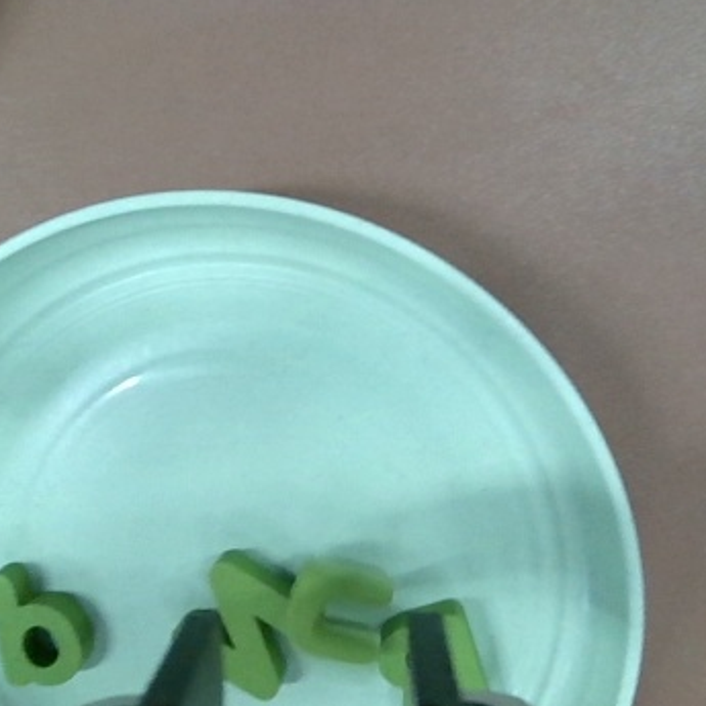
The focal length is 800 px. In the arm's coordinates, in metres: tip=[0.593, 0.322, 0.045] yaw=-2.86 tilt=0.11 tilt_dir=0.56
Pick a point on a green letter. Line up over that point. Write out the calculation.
Green letter: pixel (43, 631)
Going straight down, the gripper lands at: (334, 583)
Gap right in the image ≈ -0.081 m
Gap up in the image ≈ -0.020 m
Image right, in the arm's axes = (cos(yaw), sin(yaw)) = (cos(-2.86), sin(-2.86)) = (-0.961, -0.278)
Image up, in the arm's axes = (-sin(yaw), cos(yaw)) = (0.278, -0.961)
Move = gap right · image right + gap up · image up = -0.081 · (-0.961, -0.278) + (-0.020) · (0.278, -0.961) = (0.072, 0.042) m
New position = tip + move = (0.593, 0.322) + (0.072, 0.042) = (0.665, 0.364) m
Distance to move = √(0.072² + 0.042²) = 0.083 m
Lined up before moving (within 0.02 m)? 0.083 ≥ 0.02, so no
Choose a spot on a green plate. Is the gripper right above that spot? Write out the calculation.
Green plate: pixel (166, 381)
Going straight down, the gripper lands at: (334, 583)
Gap right in the image ≈ -0.043 m
Gap up in the image ≈ 0.049 m
Image right, in the arm's axes = (cos(yaw), sin(yaw)) = (cos(-2.86), sin(-2.86)) = (-0.961, -0.278)
Image up, in the arm's axes = (-sin(yaw), cos(yaw)) = (0.278, -0.961)
Move = gap right · image right + gap up · image up = -0.043 · (-0.961, -0.278) + 0.049 · (0.278, -0.961) = (0.055, -0.035) m
New position = tip + move = (0.593, 0.322) + (0.055, -0.035) = (0.648, 0.287) m
Distance to move = √(0.055² + (-0.035)²) = 0.065 m
Lined up (within 0.02 m)? 0.065 ≥ 0.02, so no
